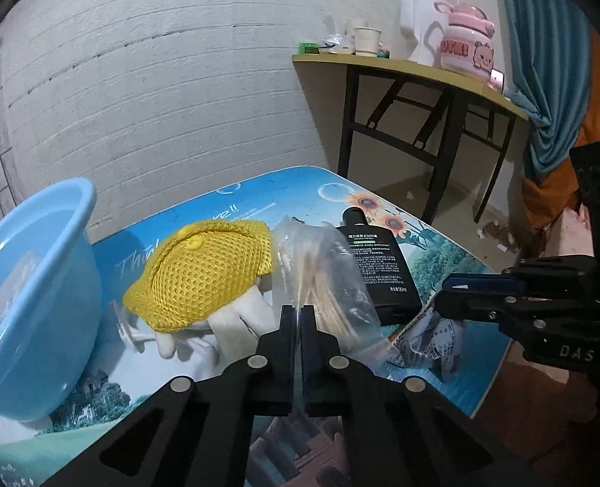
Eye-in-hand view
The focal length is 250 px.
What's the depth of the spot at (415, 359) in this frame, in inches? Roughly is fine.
5 inches
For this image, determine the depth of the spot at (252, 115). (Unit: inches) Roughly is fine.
27 inches
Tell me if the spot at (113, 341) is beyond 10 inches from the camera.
Nope
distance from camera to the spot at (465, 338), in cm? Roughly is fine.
15 centimeters
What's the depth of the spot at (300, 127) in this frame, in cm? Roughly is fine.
80 centimeters
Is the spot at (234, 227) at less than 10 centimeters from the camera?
Nope
